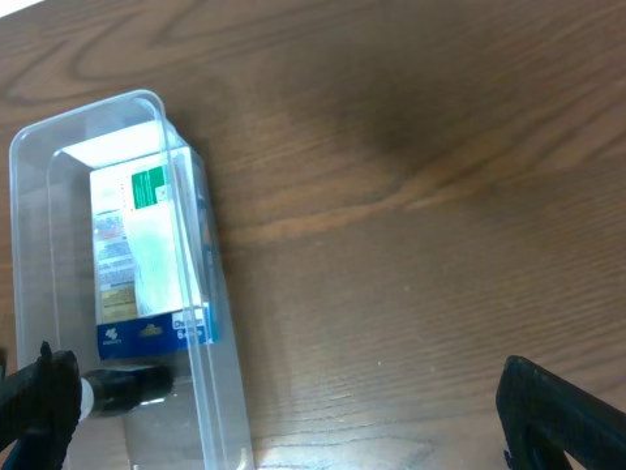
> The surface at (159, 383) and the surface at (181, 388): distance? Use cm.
Approx. 2.8 cm.
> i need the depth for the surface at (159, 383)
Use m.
Approx. 0.334 m.
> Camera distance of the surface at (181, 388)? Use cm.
Approx. 35.7 cm.
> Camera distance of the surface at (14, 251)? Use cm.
Approx. 29.3 cm.
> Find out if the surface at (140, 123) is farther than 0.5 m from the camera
No.
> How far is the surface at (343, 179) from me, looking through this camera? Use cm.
Approx. 36.9 cm.
